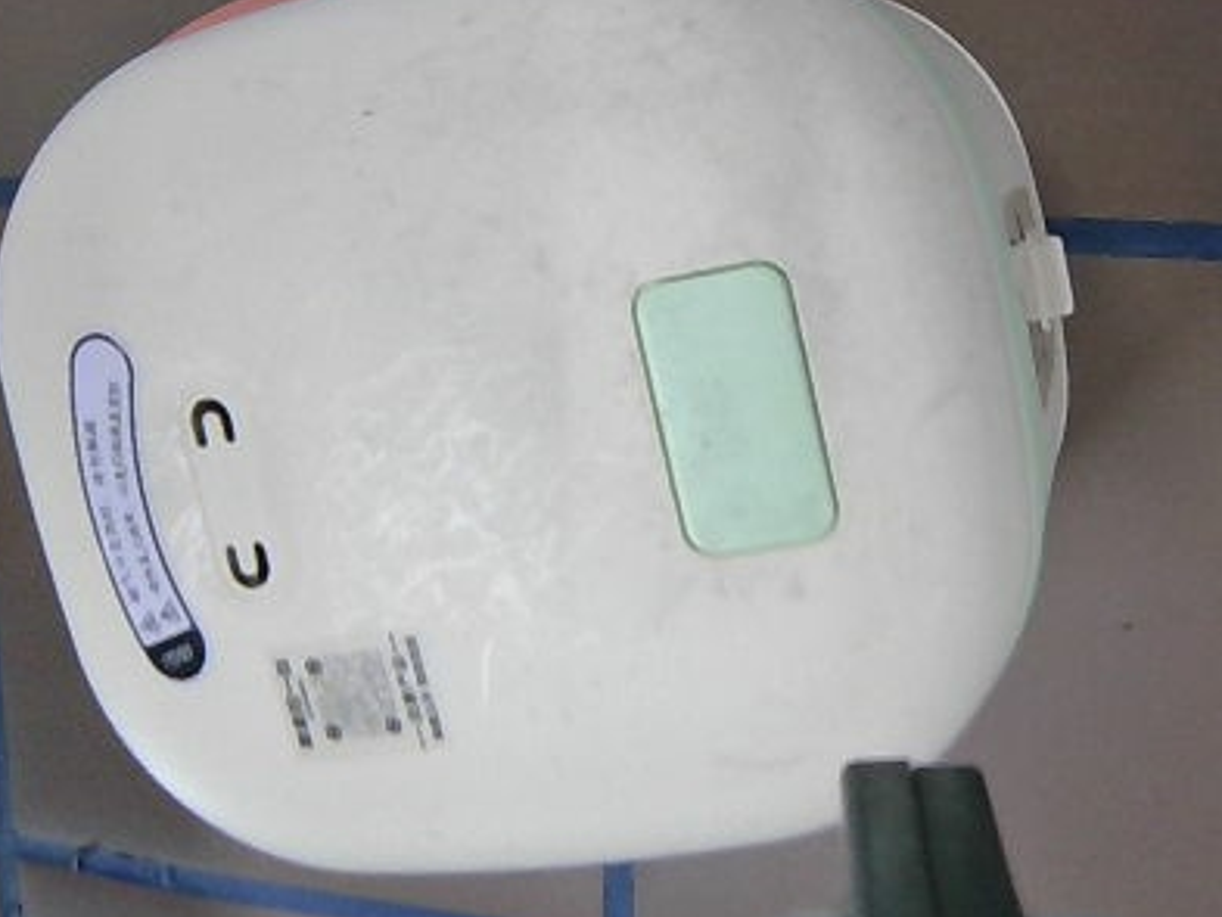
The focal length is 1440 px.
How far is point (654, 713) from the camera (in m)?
0.238
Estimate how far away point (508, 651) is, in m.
0.242
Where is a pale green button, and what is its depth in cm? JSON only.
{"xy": [719, 331], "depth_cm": 22.5}
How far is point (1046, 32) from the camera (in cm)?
38.5
